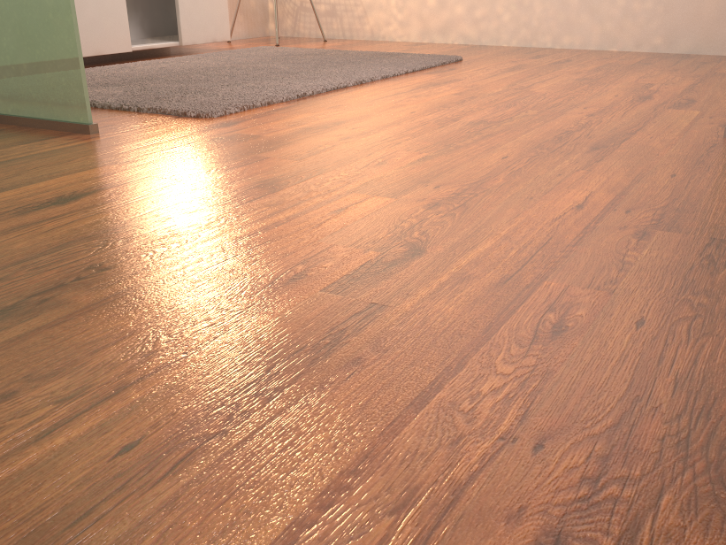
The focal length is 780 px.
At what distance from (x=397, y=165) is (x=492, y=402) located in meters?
1.12

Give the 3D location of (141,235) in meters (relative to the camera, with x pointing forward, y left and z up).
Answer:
(1.37, 0.38, 0.06)

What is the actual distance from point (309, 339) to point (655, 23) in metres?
4.22

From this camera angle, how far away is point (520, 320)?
1019 millimetres

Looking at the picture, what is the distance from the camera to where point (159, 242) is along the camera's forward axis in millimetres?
1336

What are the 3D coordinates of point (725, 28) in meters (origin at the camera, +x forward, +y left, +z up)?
(4.35, -1.99, 1.33)

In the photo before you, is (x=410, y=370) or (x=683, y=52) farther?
(x=683, y=52)

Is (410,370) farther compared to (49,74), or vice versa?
(49,74)

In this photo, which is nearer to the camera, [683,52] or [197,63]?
[197,63]

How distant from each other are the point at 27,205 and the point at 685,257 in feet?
4.00

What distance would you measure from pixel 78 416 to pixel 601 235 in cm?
93

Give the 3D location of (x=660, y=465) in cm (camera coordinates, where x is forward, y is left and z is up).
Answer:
(71, -28, -18)

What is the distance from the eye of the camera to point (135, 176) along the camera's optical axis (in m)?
1.78

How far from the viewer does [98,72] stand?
3.51 meters

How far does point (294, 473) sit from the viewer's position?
701 millimetres

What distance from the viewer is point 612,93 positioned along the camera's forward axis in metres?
3.01

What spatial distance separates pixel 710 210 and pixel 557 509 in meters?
1.05

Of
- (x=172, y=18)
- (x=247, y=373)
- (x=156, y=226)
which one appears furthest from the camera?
(x=172, y=18)

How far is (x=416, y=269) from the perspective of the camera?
3.95ft

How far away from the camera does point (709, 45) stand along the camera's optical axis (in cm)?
441

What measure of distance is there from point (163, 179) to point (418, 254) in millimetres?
742

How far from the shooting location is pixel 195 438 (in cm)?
76

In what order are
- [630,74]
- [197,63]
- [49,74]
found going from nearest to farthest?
[49,74] → [630,74] → [197,63]
